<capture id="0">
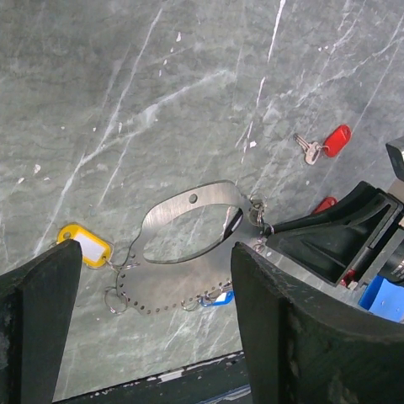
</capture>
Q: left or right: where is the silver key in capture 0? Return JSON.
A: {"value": "right"}
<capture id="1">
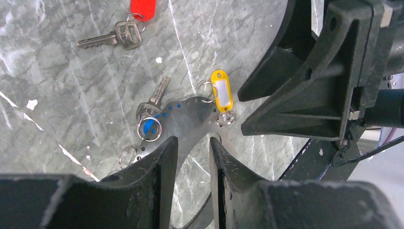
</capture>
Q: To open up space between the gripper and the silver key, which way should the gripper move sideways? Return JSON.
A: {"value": "right"}
